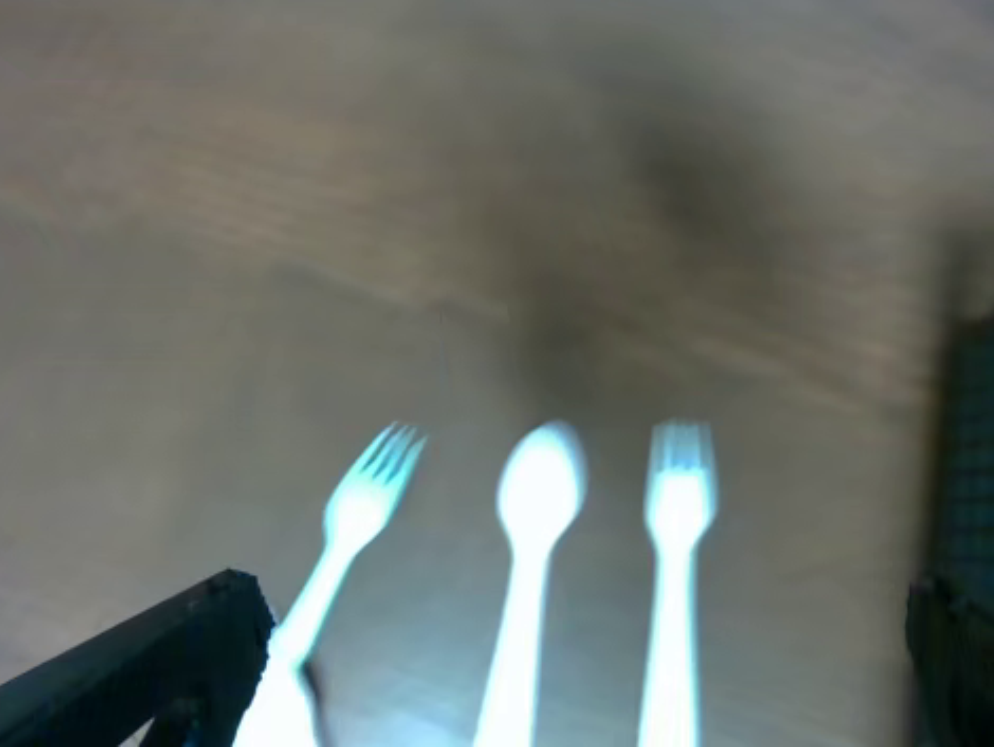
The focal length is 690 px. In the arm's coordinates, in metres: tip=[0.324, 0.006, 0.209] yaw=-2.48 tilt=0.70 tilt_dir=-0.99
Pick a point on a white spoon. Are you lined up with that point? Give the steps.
White spoon: pixel (540, 500)
Where the gripper would land if it went straight down: (545, 560)
Offset right in the image ~ -0.003 m
Offset up in the image ~ 0.026 m
Image right, in the arm's axes = (cos(yaw), sin(yaw)) = (cos(-2.48), sin(-2.48)) = (-0.789, -0.614)
Image up, in the arm's axes = (-sin(yaw), cos(yaw)) = (0.614, -0.789)
Move = offset right * image right + offset up * image up = -0.003 * (-0.789, -0.614) + 0.026 * (0.614, -0.789) = (0.018, -0.019) m
Goal = tip + move = (0.324, 0.006) + (0.018, -0.019) = (0.342, -0.013) m
Length of the move = sqrt(0.018**2 + (-0.019)**2) = 0.026 m
Lined up (within 0.02 m)? 0.026 >= 0.02, so no
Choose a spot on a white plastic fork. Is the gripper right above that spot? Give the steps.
White plastic fork: pixel (282, 716)
Where the gripper would land if it went straight down: (545, 560)
Offset right in the image ~ -0.108 m
Offset up in the image ~ -0.063 m
Image right, in the arm's axes = (cos(yaw), sin(yaw)) = (cos(-2.48), sin(-2.48)) = (-0.789, -0.614)
Image up, in the arm's axes = (-sin(yaw), cos(yaw)) = (0.614, -0.789)
Move = offset right * image right + offset up * image up = -0.108 * (-0.789, -0.614) + (-0.063) * (0.614, -0.789) = (0.047, 0.116) m
Goal = tip + move = (0.324, 0.006) + (0.047, 0.116) = (0.371, 0.122) m
Length of the move = sqrt(0.047**2 + 0.116**2) = 0.125 m
Lined up (within 0.02 m)? 0.125 >= 0.02, so no
